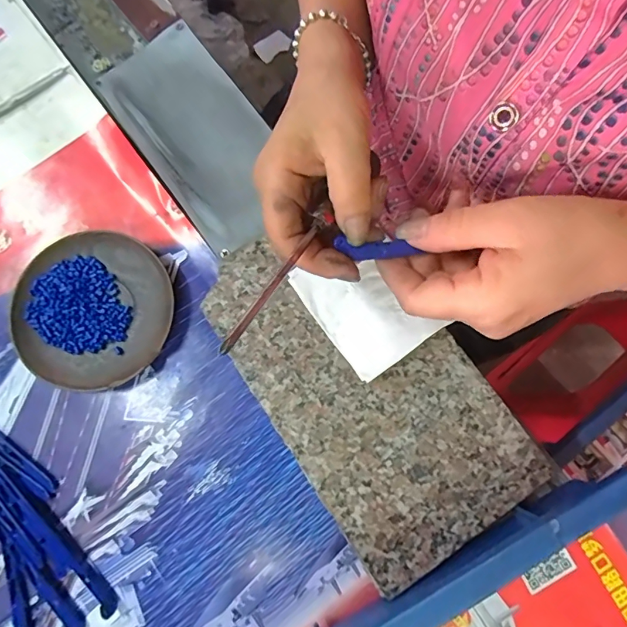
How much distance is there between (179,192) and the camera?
0.347 meters

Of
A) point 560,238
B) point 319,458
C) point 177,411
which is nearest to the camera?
point 560,238

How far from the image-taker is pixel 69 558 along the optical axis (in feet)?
1.008

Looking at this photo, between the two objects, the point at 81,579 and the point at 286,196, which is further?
the point at 81,579

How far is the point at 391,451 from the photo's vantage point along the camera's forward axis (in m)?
0.289

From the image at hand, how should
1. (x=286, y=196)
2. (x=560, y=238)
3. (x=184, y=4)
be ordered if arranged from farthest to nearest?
(x=184, y=4) → (x=286, y=196) → (x=560, y=238)

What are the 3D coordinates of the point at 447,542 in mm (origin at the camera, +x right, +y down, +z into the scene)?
(84, 143, 278)

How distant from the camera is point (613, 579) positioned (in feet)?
0.944

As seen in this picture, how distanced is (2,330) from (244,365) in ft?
0.631

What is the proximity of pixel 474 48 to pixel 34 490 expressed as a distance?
0.394 metres

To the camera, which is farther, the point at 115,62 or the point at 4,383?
the point at 115,62

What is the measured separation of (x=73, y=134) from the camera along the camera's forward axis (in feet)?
1.202

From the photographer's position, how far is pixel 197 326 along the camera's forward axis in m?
0.332

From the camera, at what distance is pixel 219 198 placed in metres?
0.345

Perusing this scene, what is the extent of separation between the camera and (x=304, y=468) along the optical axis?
28.9 cm

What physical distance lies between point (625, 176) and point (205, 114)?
30.0 centimetres

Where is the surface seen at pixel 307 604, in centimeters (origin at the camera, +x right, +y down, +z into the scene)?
(-0.4, 19.2, 29.7)

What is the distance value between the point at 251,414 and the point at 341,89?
219mm

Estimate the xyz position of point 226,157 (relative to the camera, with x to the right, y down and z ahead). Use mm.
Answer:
(-70, -126, 355)

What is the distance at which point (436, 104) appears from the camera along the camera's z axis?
262mm

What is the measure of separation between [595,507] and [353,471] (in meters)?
0.135

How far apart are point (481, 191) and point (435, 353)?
0.113 meters
